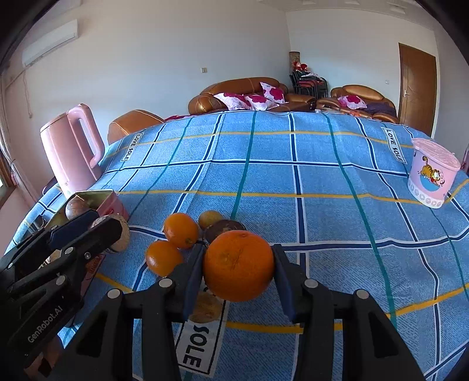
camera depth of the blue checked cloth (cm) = 22.9
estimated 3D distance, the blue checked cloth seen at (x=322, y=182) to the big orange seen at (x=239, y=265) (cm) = 19.1
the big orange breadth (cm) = 4.1
